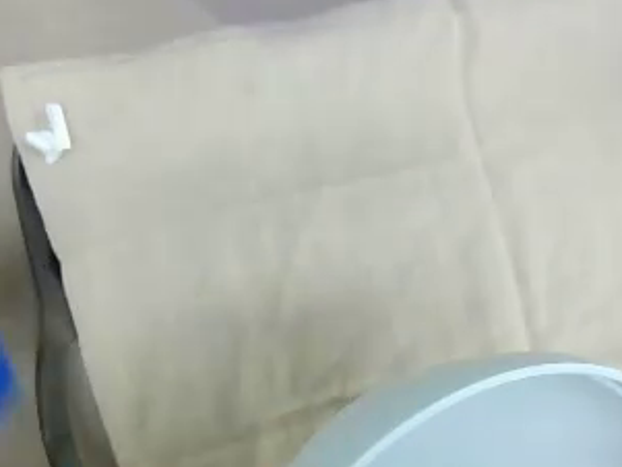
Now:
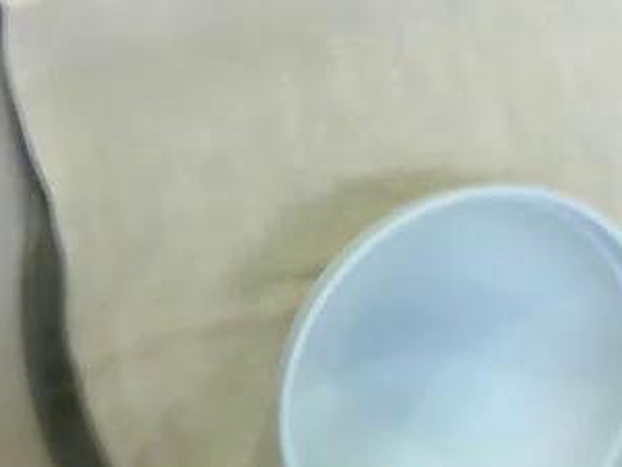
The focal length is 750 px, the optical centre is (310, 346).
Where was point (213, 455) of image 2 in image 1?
out of view
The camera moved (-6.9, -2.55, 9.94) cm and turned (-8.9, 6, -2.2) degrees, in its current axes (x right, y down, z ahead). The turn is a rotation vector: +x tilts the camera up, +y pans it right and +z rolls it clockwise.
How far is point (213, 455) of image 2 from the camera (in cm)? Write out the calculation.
Match in image 1: out of view, so can't triangulate
Depth ≈ 22.0 cm
